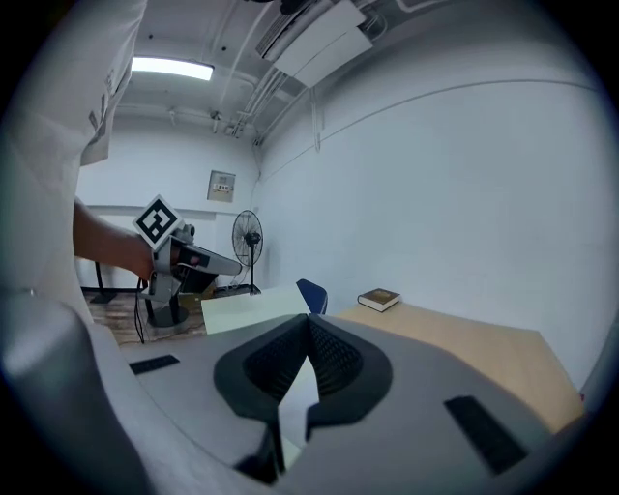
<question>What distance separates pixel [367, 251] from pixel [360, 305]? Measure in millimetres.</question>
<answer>About 380 mm</answer>
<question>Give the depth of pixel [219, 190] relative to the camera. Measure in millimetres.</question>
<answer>About 2298 mm</answer>
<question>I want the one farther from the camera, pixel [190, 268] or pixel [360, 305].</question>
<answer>Pixel [360, 305]</answer>
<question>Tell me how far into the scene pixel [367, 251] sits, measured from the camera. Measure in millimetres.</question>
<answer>About 976 mm</answer>
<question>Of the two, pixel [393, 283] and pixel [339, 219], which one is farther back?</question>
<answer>Pixel [339, 219]</answer>
